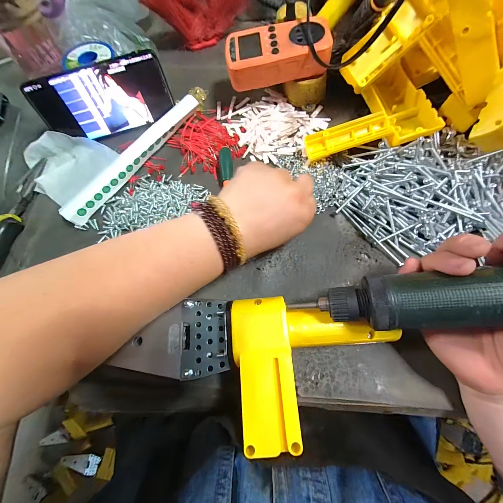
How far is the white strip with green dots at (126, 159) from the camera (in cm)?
29.9
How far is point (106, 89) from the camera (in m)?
0.299
